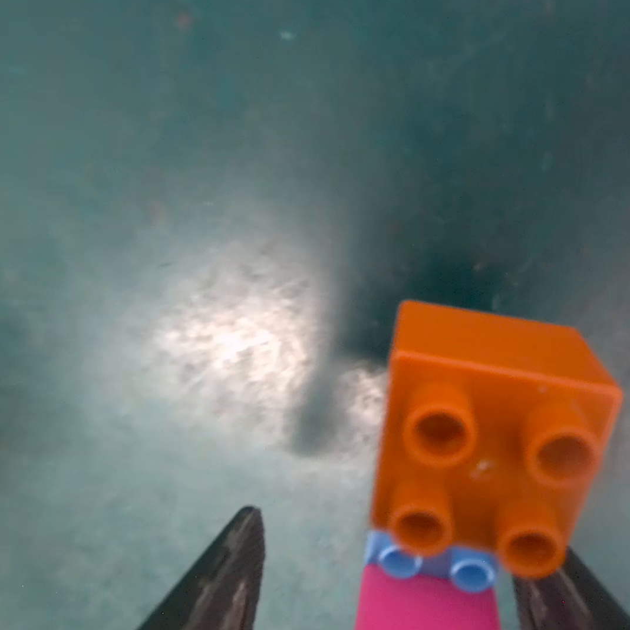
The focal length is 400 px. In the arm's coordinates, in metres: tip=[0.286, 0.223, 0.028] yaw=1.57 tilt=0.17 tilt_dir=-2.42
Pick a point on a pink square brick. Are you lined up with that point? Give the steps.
Pink square brick: at (424, 624)
Where the gripper would land: (374, 536)
Error right in the picture ~ 0.012 m
Error up in the picture ~ 0.003 m
Picture right, in the arm's axes = (cos(yaw), sin(yaw)) = (cos(1.57), sin(1.57)) = (0.001, 1.000)
Picture up, in the arm's axes = (-sin(yaw), cos(yaw)) = (-1.000, 0.001)
Move = error right * picture right + error up * picture up = 0.012 * (0.001, 1.000) + 0.003 * (-1.000, 0.001) = (-0.003, 0.012) m
Goal = tip + move = (0.286, 0.223) + (-0.003, 0.012) = (0.283, 0.235) m
Length of the move = sqrt((-0.003)**2 + 0.012**2) = 0.012 m
Lined up (within 0.02 m)? 0.012 < 0.02, so yes
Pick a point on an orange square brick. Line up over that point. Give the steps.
Orange square brick: at (506, 398)
Where the gripper would land: (374, 536)
Error right in the picture ~ 0.021 m
Error up in the picture ~ 0.050 m
Picture right, in the arm's axes = (cos(yaw), sin(yaw)) = (cos(1.57), sin(1.57)) = (0.001, 1.000)
Picture up, in the arm's axes = (-sin(yaw), cos(yaw)) = (-1.000, 0.001)
Move = error right * picture right + error up * picture up = 0.021 * (0.001, 1.000) + 0.050 * (-1.000, 0.001) = (-0.050, 0.021) m
Goal = tip + move = (0.286, 0.223) + (-0.050, 0.021) = (0.236, 0.244) m
Length of the move = sqrt((-0.050)**2 + 0.021**2) = 0.054 m
Lined up before moving (within 0.02 m)? 0.054 >= 0.02, so no
